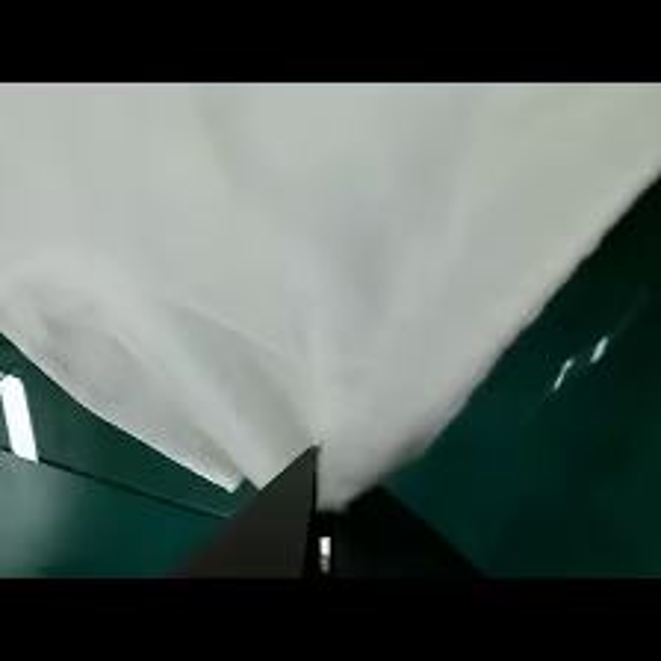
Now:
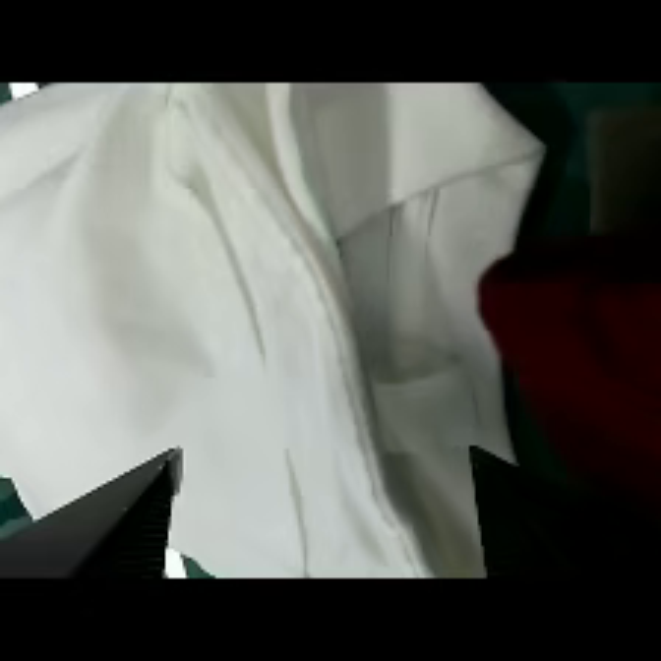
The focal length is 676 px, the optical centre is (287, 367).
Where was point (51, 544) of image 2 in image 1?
on the gripper
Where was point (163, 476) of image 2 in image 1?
on the gripper
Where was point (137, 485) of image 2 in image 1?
on the gripper
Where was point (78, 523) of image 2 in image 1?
on the gripper
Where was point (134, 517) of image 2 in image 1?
on the gripper
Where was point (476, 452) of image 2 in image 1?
on the gripper
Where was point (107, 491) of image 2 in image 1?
on the gripper
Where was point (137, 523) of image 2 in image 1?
on the gripper
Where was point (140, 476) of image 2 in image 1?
on the gripper
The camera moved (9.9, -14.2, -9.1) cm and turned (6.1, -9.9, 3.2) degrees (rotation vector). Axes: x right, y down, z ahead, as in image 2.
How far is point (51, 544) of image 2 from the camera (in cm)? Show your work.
Same point in image 1: it moves with the camera, so can't triangulate
Depth ≈ 11.6 cm
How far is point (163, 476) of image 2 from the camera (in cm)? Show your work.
Same point in image 1: it moves with the camera, so can't triangulate
Depth ≈ 15.3 cm
